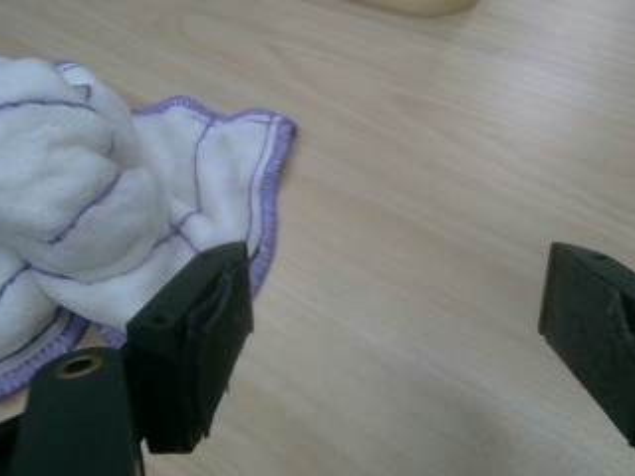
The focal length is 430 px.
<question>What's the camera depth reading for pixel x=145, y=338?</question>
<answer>2.6 inches</answer>
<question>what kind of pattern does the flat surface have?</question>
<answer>light wood grain</answer>
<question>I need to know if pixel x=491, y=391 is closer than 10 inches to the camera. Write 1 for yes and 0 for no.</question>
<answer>1</answer>
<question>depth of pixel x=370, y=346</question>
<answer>5.7 inches</answer>
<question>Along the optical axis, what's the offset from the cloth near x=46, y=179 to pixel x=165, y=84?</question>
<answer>4.0 inches</answer>
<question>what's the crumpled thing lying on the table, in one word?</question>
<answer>cloth</answer>
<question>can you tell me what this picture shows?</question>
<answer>a crumpled white cloth with purple trim sits on a light wood-look surface, with black gripper fingers at the edges of the view.</answer>
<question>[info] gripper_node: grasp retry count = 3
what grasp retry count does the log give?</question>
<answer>the log gives a grasp retry count of 3.</answer>
